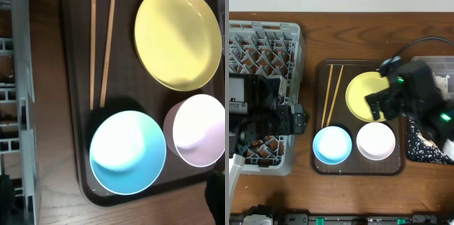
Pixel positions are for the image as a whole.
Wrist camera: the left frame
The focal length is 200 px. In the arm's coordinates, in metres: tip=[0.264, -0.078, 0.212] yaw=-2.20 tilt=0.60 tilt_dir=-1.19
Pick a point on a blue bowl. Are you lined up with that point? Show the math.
Blue bowl: pixel (128, 152)
Spot straight below the gripper: (54, 140)
Gap right in the image ≈ 0.118 m
Gap up in the image ≈ -0.021 m
Image right, in the arm's axes = (cos(yaw), sin(yaw)) = (cos(-2.20), sin(-2.20)) = (-0.589, -0.808)
Image up, in the arm's axes = (-sin(yaw), cos(yaw)) = (0.808, -0.589)
Move = gap right · image right + gap up · image up = 0.118 · (-0.589, -0.808) + (-0.021) · (0.808, -0.589) = (-0.086, -0.083) m
Target = tip + move = (0.264, -0.078) + (-0.086, -0.083) = (0.178, -0.161) m
Length of the move = √((-0.086)² + (-0.083)²) = 0.120 m
Lined up (within 0.02 m)? 0.120 ≥ 0.02, so no
